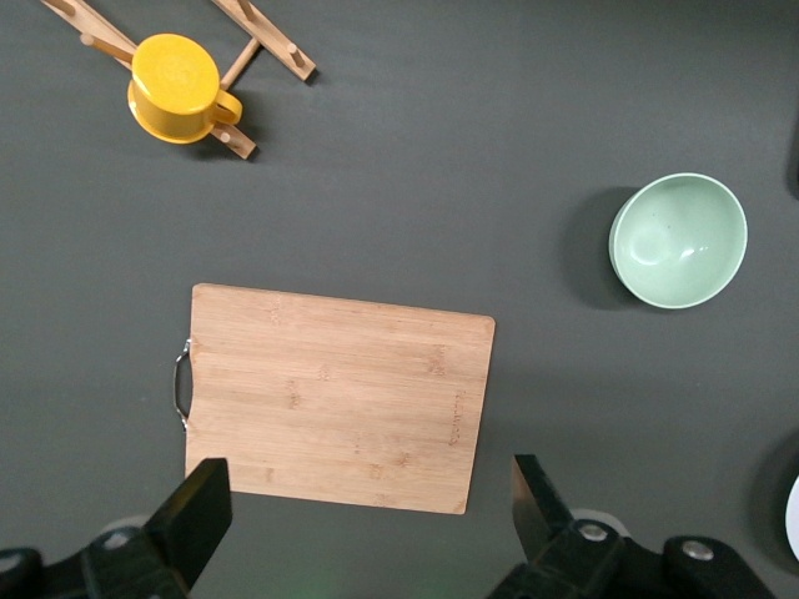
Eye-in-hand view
- hand lateral shift for the board @ 331,392: 7.1 cm left
- the board @ 331,392 offset from fingertips along pointing direction: 37.3 cm
